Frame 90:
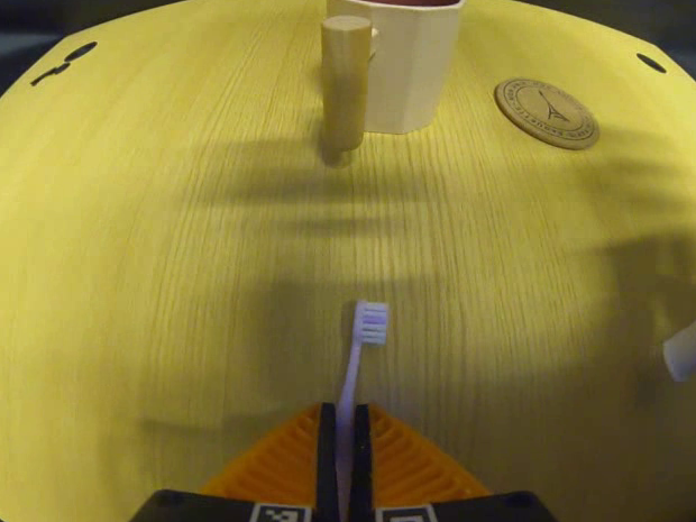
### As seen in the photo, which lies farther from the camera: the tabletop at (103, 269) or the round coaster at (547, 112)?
the round coaster

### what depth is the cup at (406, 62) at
Close to 16.4 cm.

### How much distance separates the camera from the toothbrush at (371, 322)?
Looks like 16.0 cm.

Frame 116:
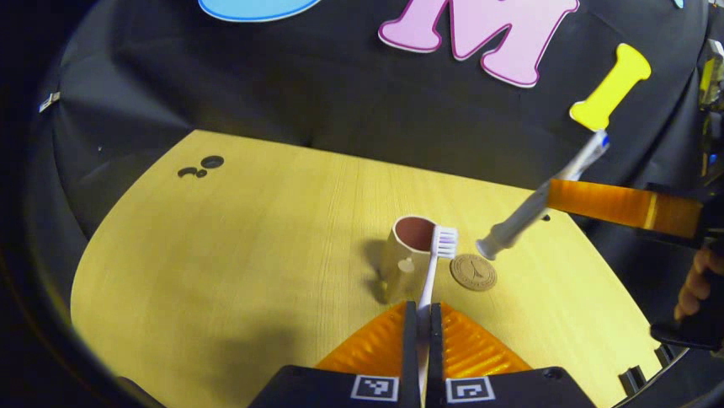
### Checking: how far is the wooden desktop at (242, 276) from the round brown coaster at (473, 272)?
Somewhere around 37.4 cm.

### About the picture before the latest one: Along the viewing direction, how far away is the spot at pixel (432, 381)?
About 15.3 cm from the camera.

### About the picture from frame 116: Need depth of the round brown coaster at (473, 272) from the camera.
That's 42.7 cm.

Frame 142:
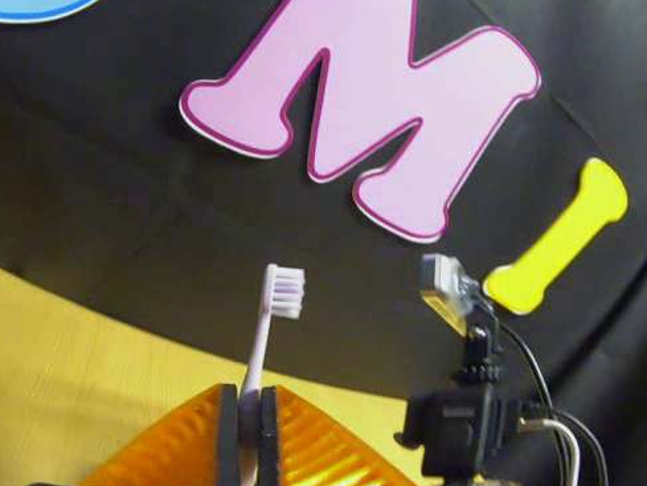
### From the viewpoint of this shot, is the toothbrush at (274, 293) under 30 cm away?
Yep.

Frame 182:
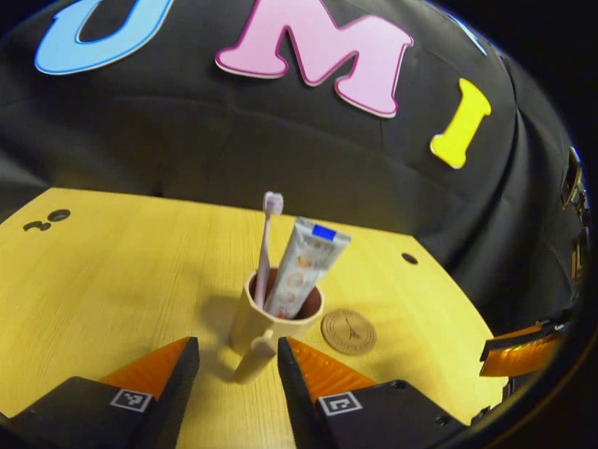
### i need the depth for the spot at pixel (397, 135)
Maybe 44.3 cm.

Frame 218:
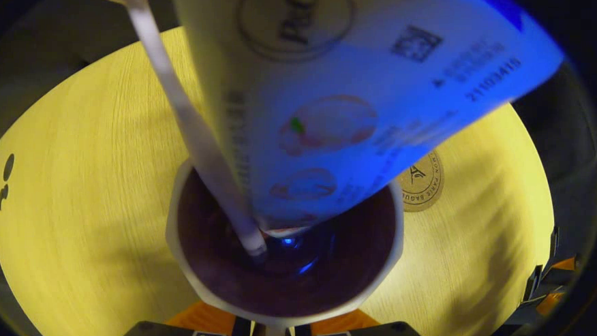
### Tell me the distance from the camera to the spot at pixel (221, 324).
Close to 6.4 cm.

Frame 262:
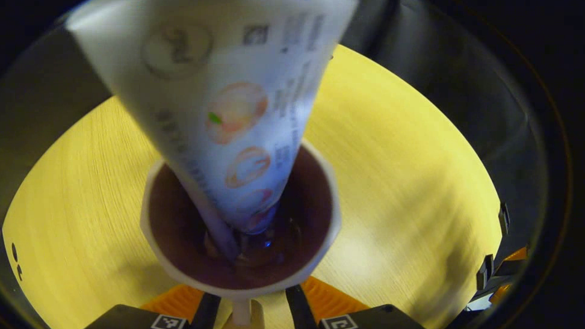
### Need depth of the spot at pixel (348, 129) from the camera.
I'd say 22.6 cm.

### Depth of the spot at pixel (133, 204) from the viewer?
Maybe 13.7 cm.

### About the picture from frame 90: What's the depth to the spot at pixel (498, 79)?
Roughly 24.7 cm from the viewpoint.

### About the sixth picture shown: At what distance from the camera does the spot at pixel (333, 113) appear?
Estimated at 23.4 cm.

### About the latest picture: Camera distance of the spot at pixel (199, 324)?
I'd say 4.8 cm.

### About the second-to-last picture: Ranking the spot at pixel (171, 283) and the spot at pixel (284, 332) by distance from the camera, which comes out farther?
The spot at pixel (171, 283) is the farther one.

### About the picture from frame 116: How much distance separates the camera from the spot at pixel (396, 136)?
Close to 58.7 cm.

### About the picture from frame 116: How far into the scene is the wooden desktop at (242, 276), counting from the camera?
That's 35.0 cm.

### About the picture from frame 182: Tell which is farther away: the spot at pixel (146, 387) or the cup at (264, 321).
I think the cup at (264, 321).

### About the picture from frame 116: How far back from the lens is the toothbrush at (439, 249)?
I'd say 16.1 cm.

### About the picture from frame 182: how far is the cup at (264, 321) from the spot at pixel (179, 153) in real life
Just about 37.2 cm.

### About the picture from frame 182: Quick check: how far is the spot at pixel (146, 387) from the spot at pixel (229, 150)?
About 41.9 cm, straight-line.

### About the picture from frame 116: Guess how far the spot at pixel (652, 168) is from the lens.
Looks like 51.4 cm.

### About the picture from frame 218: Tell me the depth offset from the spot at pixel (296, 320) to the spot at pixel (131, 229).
Roughly 6.5 cm farther from the camera.

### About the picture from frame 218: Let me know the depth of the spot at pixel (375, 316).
Around 13.8 cm.

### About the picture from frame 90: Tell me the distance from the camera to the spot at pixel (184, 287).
The camera is 17.2 cm from the spot at pixel (184, 287).

